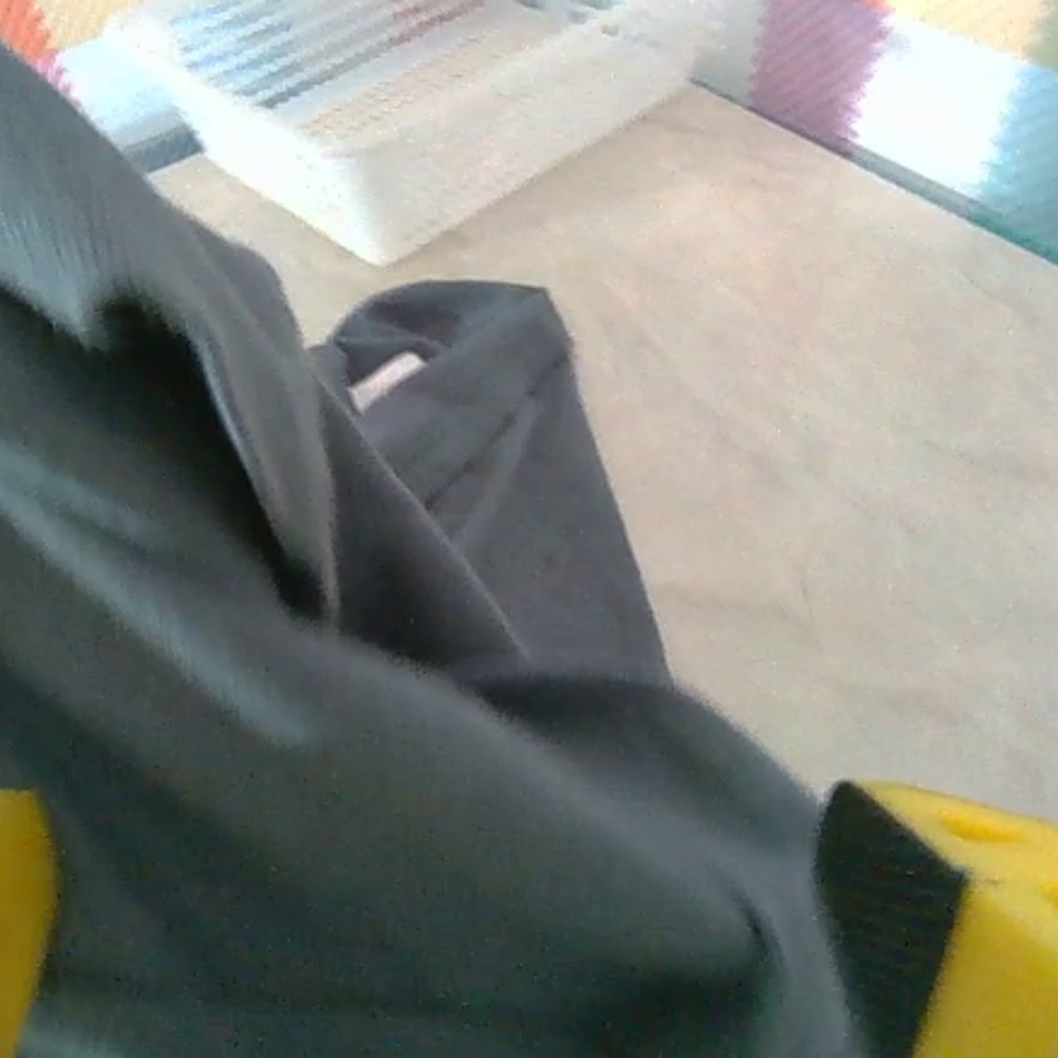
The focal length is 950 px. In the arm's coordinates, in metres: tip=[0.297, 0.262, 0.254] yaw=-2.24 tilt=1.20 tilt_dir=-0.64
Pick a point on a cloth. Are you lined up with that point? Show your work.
Cloth: pixel (112, 568)
Where the gripper would land if lowered straight down: (436, 839)
Error right in the image ≈ -0.026 m
Error up in the image ≈ 0.013 m
Image right, in the arm's axes = (cos(yaw), sin(yaw)) = (cos(-2.24), sin(-2.24)) = (-0.620, -0.784)
Image up, in the arm's axes = (-sin(yaw), cos(yaw)) = (0.784, -0.620)
Move = error right × image right + error up × image up = -0.026 × (-0.620, -0.784) + 0.013 × (0.784, -0.620) = (0.026, 0.012) m
Goal = tip + move = (0.297, 0.262) + (0.026, 0.012) = (0.323, 0.274) m
Length of the move = √(0.026² + 0.012²) = 0.029 m
Lined up (within 0.02 m)? 0.029 ≥ 0.02, so no
